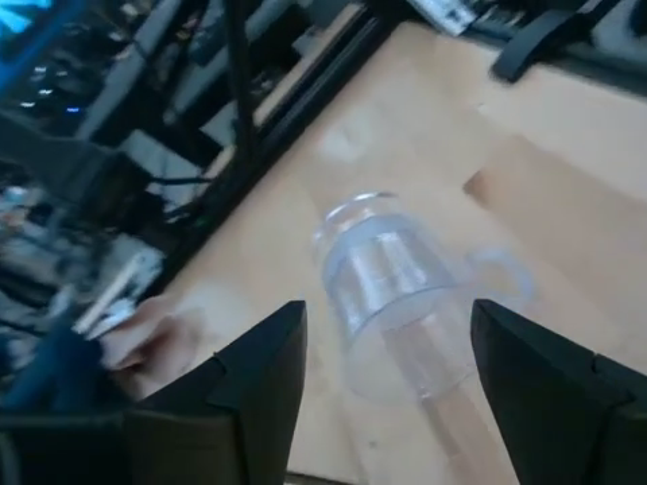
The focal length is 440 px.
[request] Would a rule saying the gripper must be to the left of the handle at (487, 256), in the camera's view, be satisfied?
[reply] Yes
[request] In the camera's view, which direction should the gripper travel to reach the handle at (487, 256), right or left?
[reply] Right
